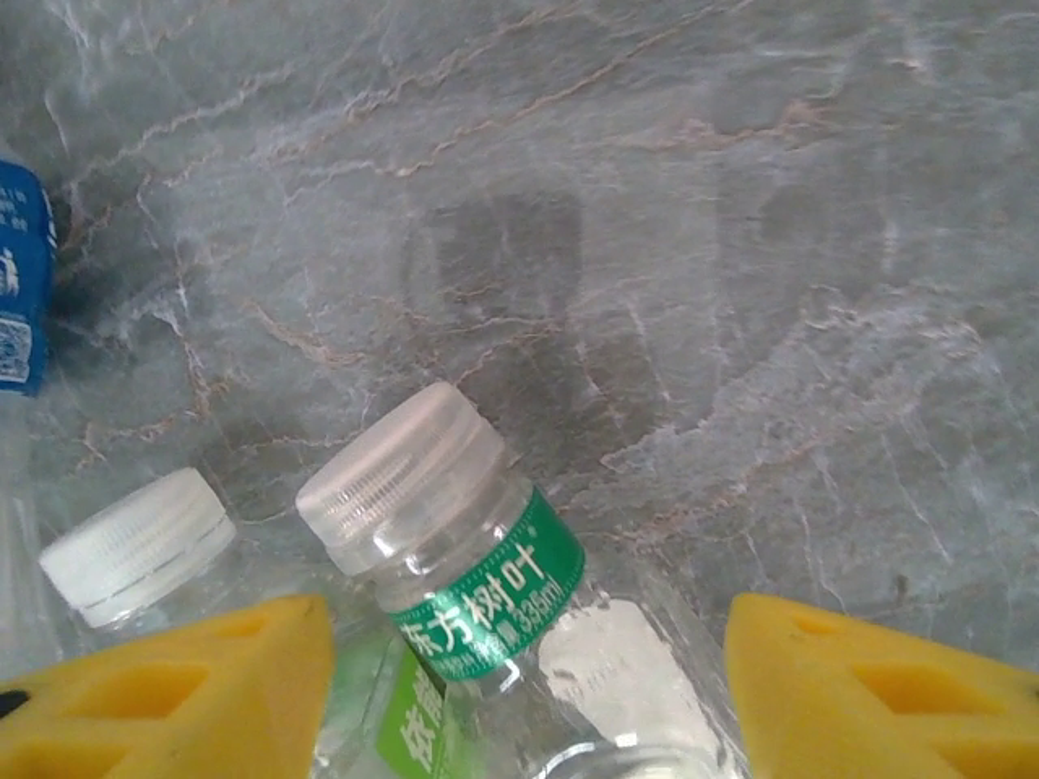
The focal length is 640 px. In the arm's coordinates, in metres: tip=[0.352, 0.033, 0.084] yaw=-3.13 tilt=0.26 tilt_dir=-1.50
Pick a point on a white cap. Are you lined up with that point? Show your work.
White cap: at (137, 544)
Where the gripper would land: (530, 546)
Error right in the image ≈ -0.075 m
Error up in the image ≈ 0.000 m
Image right, in the arm's axes = (cos(yaw), sin(yaw)) = (cos(-3.13), sin(-3.13)) = (-1.000, -0.012)
Image up, in the arm's axes = (-sin(yaw), cos(yaw)) = (0.012, -1.000)
Move = error right × image right + error up × image up = -0.075 × (-1.000, -0.012) + 0.000 × (0.012, -1.000) = (0.075, 0.001) m
Target = tip + move = (0.352, 0.033) + (0.075, 0.001) = (0.427, 0.034) m
Distance to move = √(0.075² + 0.001²) = 0.075 m
Lined up (within 0.02 m)? 0.075 ≥ 0.02, so no
